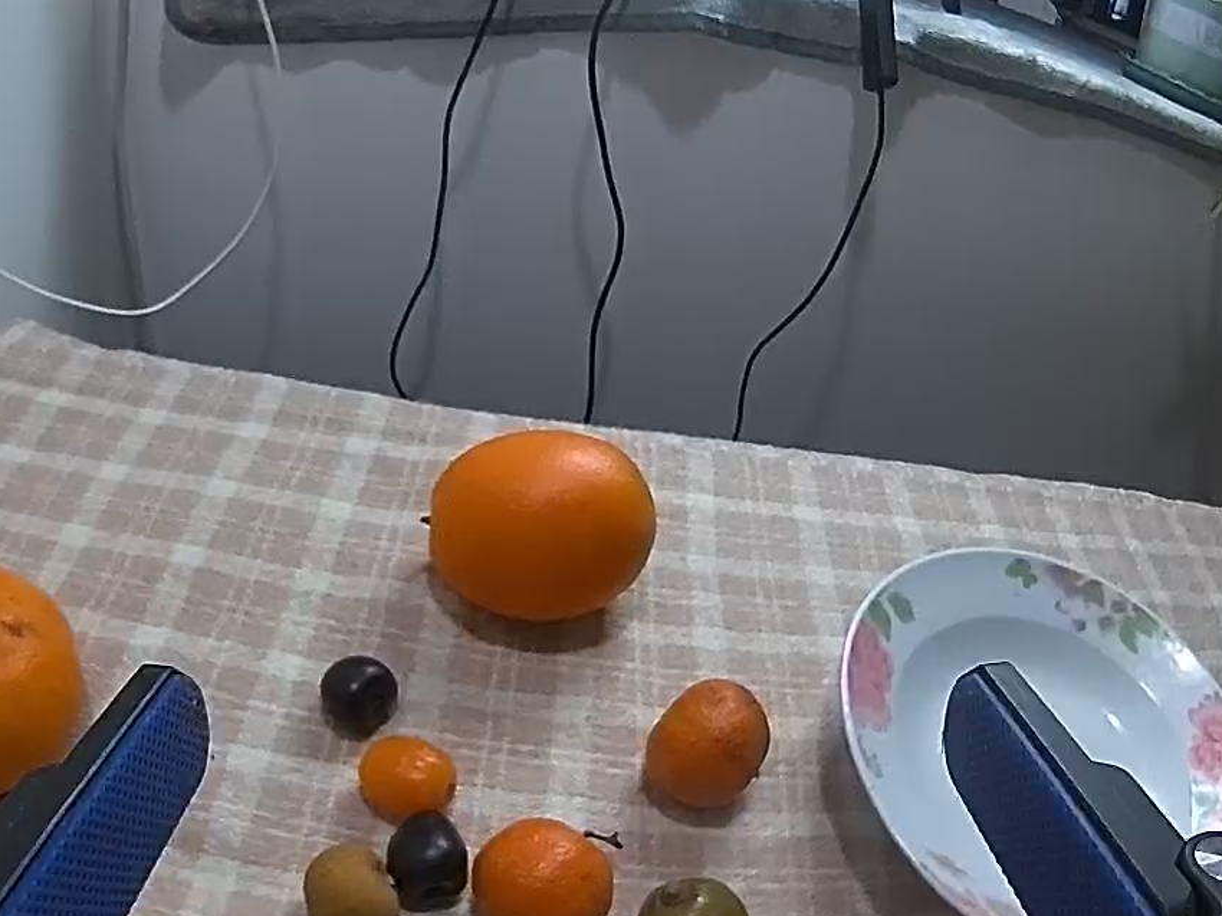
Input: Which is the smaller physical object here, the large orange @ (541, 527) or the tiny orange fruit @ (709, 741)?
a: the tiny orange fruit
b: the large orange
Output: a
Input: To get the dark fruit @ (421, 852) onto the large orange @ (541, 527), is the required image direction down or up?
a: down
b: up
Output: b
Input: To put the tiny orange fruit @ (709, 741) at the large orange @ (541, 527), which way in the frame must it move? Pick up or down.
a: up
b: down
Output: a
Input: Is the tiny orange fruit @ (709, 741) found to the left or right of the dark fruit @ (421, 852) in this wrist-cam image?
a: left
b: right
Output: b
